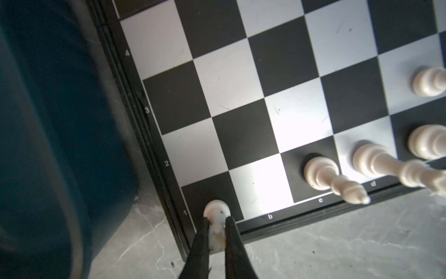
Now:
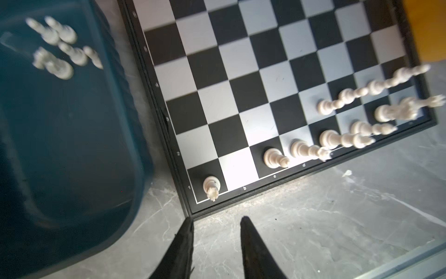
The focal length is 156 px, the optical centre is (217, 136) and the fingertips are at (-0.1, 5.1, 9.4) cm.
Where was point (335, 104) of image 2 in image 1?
out of view
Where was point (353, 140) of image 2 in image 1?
out of view
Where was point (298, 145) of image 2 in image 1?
[372, 154]
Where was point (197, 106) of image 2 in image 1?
[193, 87]
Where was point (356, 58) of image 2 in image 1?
out of view
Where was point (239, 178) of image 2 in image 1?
[262, 202]
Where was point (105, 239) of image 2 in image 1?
out of view
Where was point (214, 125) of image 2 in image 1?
[223, 118]
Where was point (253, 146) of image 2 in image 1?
[286, 152]
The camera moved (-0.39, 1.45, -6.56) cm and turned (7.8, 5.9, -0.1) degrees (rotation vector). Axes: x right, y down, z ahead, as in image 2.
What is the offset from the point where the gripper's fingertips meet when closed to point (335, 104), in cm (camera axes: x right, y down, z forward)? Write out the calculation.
Same point in image 1: out of view, so can't triangulate
Estimated depth ≈ 15.7 cm
Right of the camera ≈ 11.9 cm
Down from the camera ≈ -3.0 cm
From the fingertips = (right, down, depth) - fingertips = (11.9, -3.0, 15.7) - (-0.1, 5.1, 9.4) = (12.0, -8.1, 6.3) cm
Between the fingers? no
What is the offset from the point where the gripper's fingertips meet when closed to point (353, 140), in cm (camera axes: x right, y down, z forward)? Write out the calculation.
Same point in image 1: out of view, so can't triangulate
Estimated depth ≈ 14.1 cm
Right of the camera = (x - centre x) * depth / focal length = (353 - 217) * 14.1 / 156 = 12.3 cm
Down from the camera = (y - centre y) * depth / focal length = (140 - 136) * 14.1 / 156 = 0.4 cm
From the fingertips = (right, down, depth) - fingertips = (12.3, 0.4, 14.1) - (-0.1, 5.1, 9.4) = (12.4, -4.7, 4.7) cm
Between the fingers? no
